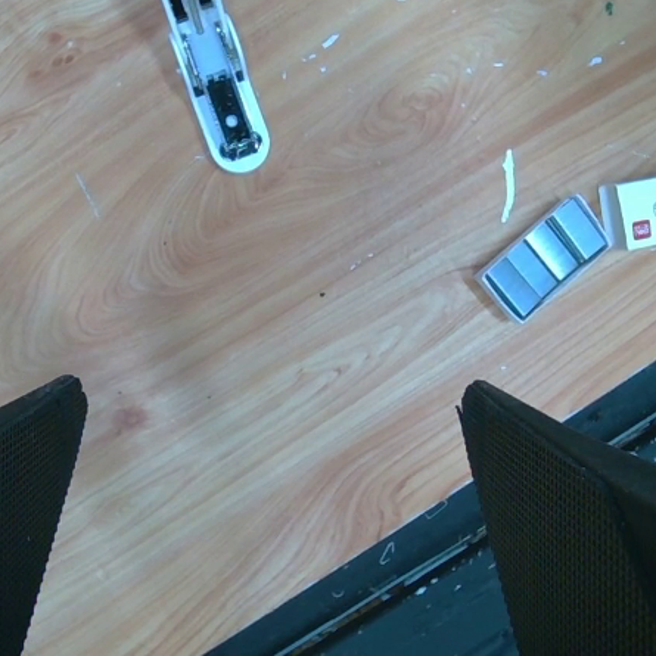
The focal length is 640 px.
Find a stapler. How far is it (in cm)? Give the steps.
Pixel: (204, 30)
Opposite edges: (180, 66), (240, 46)
Apparent size = √((240 - 180)² + (66 - 46)²) = 63 px
Physical size ≈ 2.7 cm
Depth = focal length × physical size / apparent size = 640 × 2.7 / 63 = 27.4 cm
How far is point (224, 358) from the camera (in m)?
0.298
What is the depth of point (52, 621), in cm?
30.1
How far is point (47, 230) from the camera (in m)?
0.292
